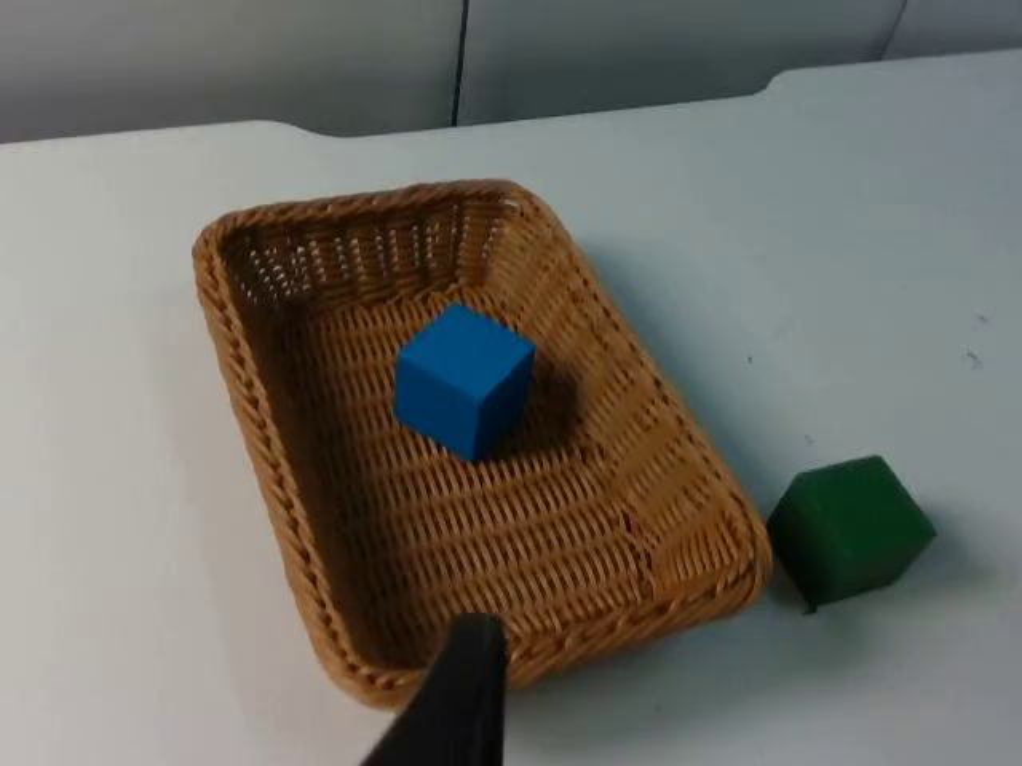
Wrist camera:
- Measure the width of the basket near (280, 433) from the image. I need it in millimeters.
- about 200 millimeters
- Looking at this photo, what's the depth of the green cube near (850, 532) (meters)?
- about 0.458 meters
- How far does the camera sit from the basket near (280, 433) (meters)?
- about 0.445 meters
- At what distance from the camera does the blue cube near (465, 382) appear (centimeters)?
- about 47.2 centimeters
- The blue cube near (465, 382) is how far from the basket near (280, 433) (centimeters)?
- about 9.0 centimeters
